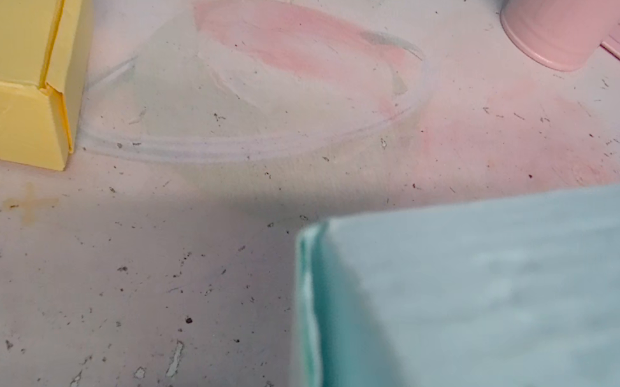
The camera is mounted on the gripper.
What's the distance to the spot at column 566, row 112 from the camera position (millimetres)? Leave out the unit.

396

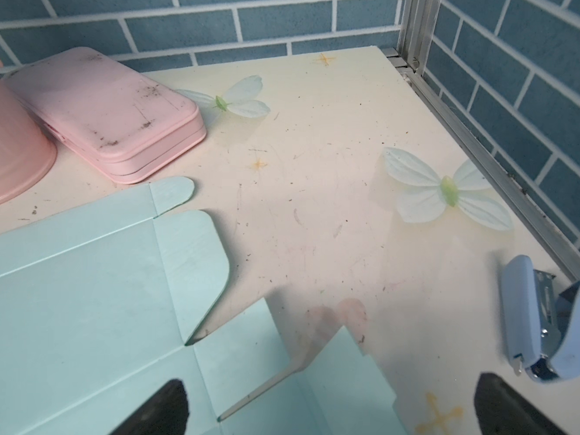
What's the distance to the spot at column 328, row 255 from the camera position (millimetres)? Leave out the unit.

200

